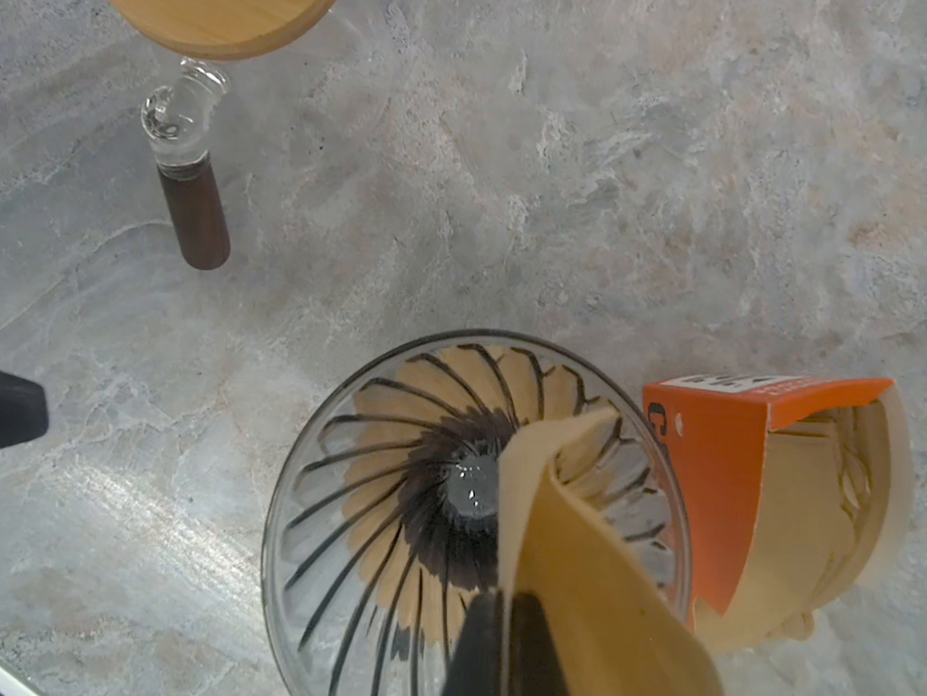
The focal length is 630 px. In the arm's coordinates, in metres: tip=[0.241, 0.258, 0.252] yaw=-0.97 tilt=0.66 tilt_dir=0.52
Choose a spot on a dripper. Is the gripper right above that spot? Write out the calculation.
Dripper: pixel (392, 517)
Going straight down, the gripper lands at: (471, 493)
Offset right in the image ~ -0.028 m
Offset up in the image ~ -0.005 m
Image right, in the arm's axes = (cos(yaw), sin(yaw)) = (cos(-0.97), sin(-0.97)) = (0.565, -0.825)
Image up, in the arm's axes = (-sin(yaw), cos(yaw)) = (0.825, 0.565)
Move = offset right * image right + offset up * image up = -0.028 * (0.565, -0.825) + (-0.005) * (0.825, 0.565) = (-0.020, 0.020) m
Target = tip + move = (0.241, 0.258) + (-0.020, 0.020) = (0.221, 0.278) m
Distance to move = sqrt((-0.020)**2 + 0.020**2) = 0.028 m
Lined up (within 0.02 m)? 0.028 >= 0.02, so no
